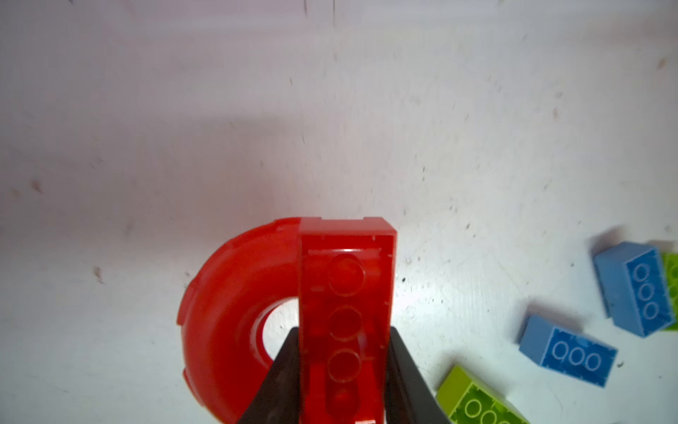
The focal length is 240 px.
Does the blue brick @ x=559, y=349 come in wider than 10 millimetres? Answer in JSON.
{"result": true}
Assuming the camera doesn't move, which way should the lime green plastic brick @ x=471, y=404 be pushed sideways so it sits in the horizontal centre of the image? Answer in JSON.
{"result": "left"}
